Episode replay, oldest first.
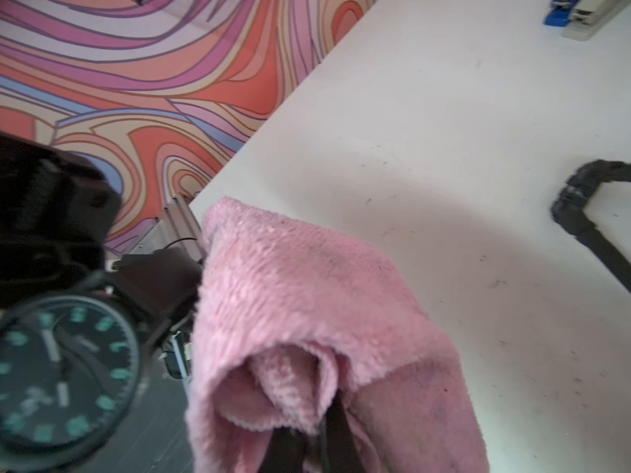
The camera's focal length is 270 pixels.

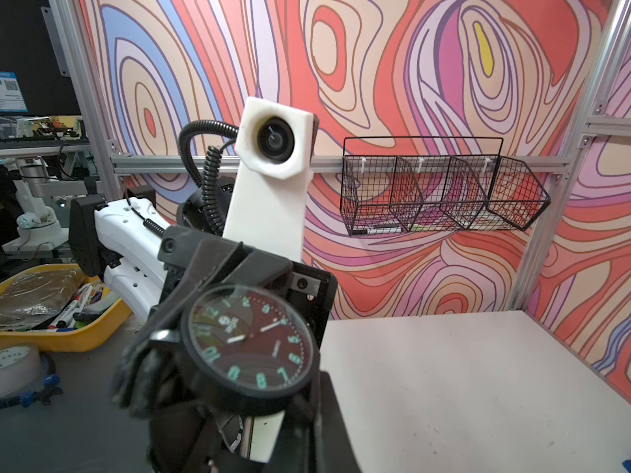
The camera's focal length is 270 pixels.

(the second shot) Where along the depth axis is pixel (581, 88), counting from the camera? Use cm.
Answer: about 57.6 centimetres
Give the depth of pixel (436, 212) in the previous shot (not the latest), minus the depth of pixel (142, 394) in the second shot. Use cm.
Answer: 26.2 centimetres
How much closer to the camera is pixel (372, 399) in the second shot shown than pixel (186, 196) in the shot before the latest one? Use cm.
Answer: 12.4 centimetres
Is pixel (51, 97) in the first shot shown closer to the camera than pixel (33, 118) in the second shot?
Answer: yes
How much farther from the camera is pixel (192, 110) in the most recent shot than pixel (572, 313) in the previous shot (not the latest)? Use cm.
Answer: 29.8 centimetres
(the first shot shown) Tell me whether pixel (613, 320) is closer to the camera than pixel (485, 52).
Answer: yes
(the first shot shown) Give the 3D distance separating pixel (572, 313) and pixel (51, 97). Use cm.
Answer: about 72.7 centimetres
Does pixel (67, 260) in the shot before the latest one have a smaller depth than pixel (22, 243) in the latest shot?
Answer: yes
